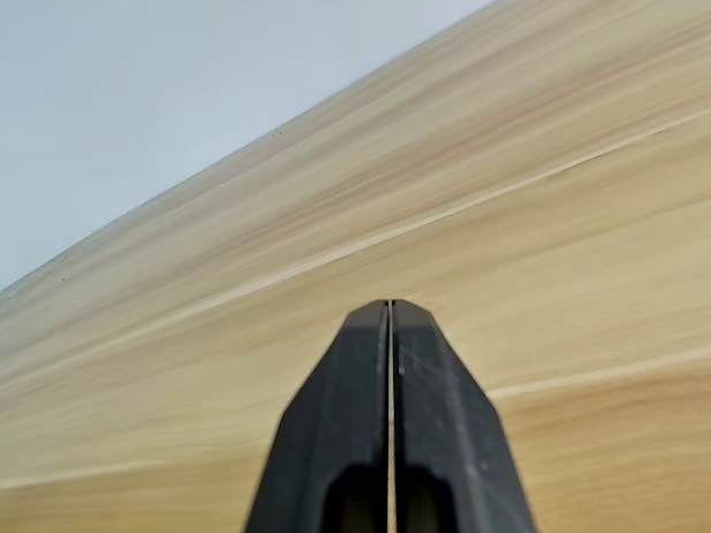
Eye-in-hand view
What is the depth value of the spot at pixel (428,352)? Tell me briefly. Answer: The distance between the lens and the spot at pixel (428,352) is 7 centimetres.
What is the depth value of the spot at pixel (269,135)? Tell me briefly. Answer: The distance between the lens and the spot at pixel (269,135) is 56 centimetres.
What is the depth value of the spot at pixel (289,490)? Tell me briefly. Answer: The distance between the lens and the spot at pixel (289,490) is 5 centimetres.
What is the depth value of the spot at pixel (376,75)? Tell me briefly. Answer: The distance between the lens and the spot at pixel (376,75) is 50 centimetres.
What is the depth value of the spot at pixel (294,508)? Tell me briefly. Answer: The distance between the lens and the spot at pixel (294,508) is 5 centimetres.
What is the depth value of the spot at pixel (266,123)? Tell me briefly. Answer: The distance between the lens and the spot at pixel (266,123) is 58 centimetres.
